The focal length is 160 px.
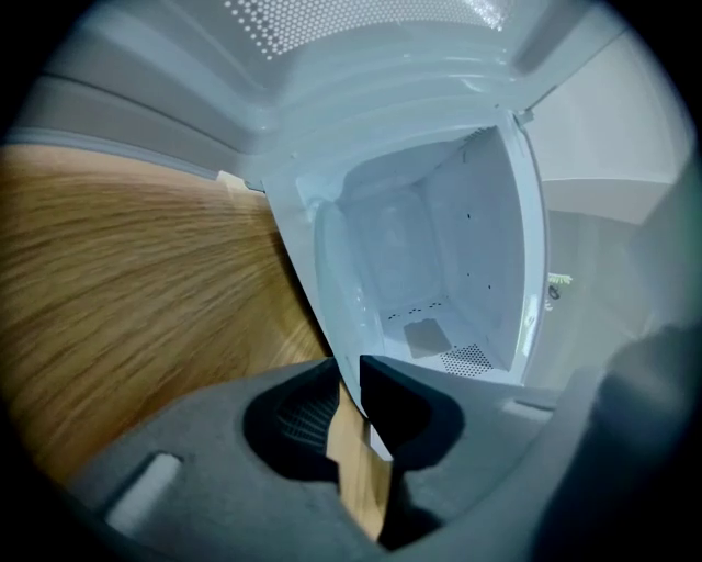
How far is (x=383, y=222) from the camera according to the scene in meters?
0.339

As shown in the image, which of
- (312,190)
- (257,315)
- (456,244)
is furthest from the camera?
(456,244)

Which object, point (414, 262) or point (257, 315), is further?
point (414, 262)

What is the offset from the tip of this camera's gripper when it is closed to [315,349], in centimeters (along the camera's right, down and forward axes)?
(-4.5, 2.2, 5.3)

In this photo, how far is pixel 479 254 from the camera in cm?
19.5

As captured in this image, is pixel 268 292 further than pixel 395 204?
No

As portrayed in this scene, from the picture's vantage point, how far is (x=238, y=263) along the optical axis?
0.334ft

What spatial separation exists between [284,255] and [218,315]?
0.304ft

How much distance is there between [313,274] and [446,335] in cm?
26.5

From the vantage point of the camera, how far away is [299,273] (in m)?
0.128

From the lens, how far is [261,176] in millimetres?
89

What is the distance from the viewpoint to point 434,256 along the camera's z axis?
1.116 ft

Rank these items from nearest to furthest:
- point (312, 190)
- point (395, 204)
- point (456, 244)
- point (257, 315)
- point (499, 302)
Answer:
point (257, 315) < point (312, 190) < point (499, 302) < point (456, 244) < point (395, 204)

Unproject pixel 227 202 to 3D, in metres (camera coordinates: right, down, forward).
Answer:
(-0.091, -0.056, 0.100)

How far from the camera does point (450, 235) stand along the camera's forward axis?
0.892 feet

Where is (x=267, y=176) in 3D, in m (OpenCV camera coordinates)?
(-0.055, -0.067, 0.092)

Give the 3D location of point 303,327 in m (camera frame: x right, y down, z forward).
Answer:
(-0.046, 0.049, 0.156)

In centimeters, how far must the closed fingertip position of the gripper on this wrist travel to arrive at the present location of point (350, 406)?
13.6

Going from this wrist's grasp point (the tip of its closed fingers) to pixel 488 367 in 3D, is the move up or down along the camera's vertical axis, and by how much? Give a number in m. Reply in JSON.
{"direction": "down", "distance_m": 0.070}

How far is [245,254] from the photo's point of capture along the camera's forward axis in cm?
11.0

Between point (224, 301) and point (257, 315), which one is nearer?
point (224, 301)

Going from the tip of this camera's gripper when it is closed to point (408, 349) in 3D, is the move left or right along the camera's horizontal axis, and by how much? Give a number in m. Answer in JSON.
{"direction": "right", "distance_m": 0.094}

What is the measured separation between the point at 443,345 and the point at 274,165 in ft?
1.046

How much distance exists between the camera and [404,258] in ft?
1.172

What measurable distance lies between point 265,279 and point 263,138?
3.86 inches

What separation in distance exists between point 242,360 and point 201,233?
0.080 metres

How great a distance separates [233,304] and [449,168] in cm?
27.0
